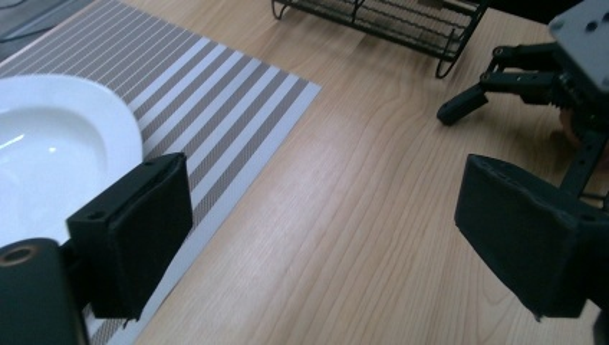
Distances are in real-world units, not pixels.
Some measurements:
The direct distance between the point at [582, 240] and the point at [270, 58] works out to 0.311 meters.
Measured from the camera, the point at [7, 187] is 0.246 meters away.
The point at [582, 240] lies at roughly 0.061 meters from the camera.
